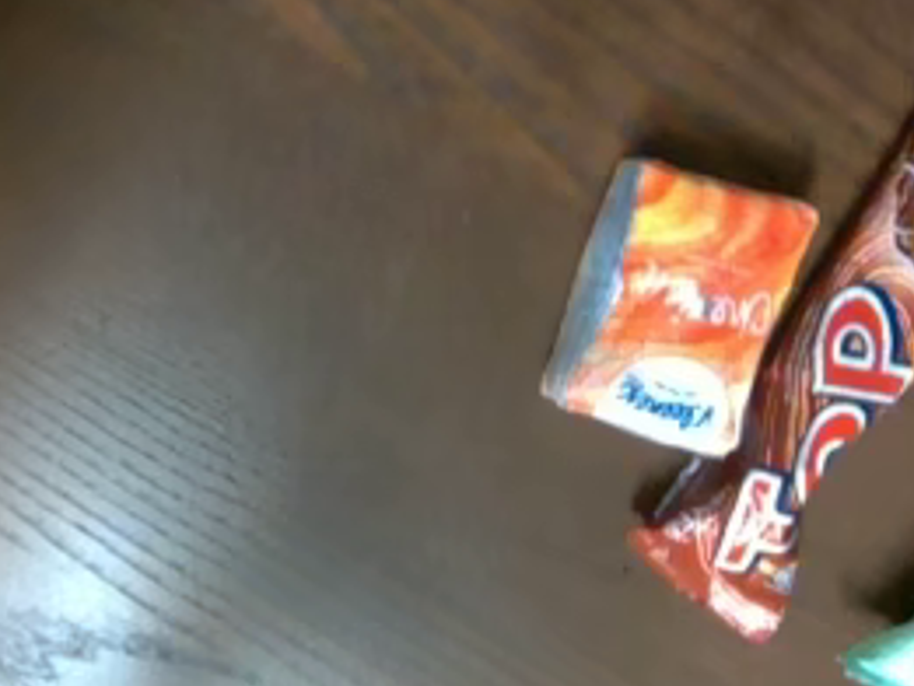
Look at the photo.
how wide would u say the orange packet @ [695, 246] is
A rough figure will do.
A gripper closing on the orange packet @ [695, 246] needs an opening of about 55mm.
